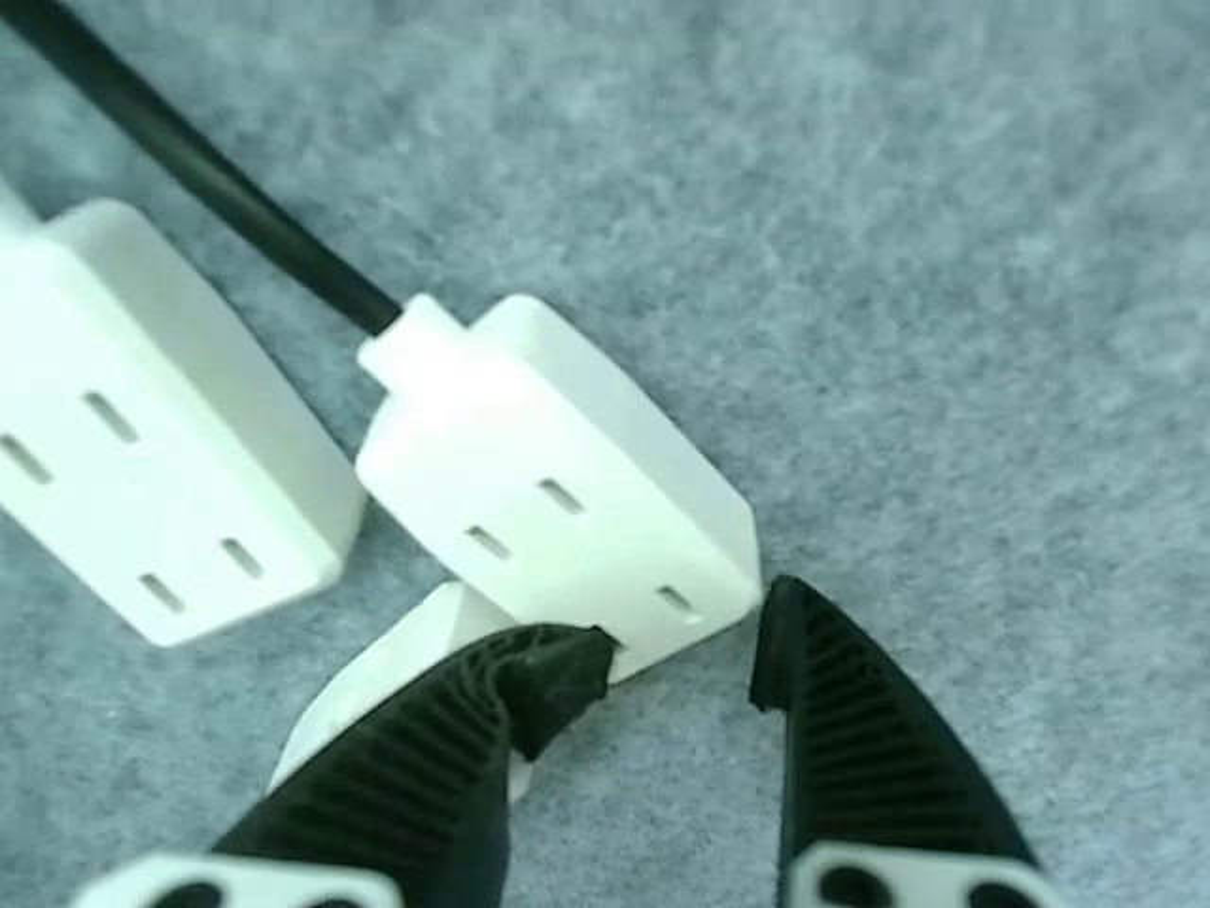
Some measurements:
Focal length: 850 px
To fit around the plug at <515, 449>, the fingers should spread 0.044 m.
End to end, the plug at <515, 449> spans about 0.075 m.
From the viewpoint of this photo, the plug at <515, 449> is 0.130 m away.
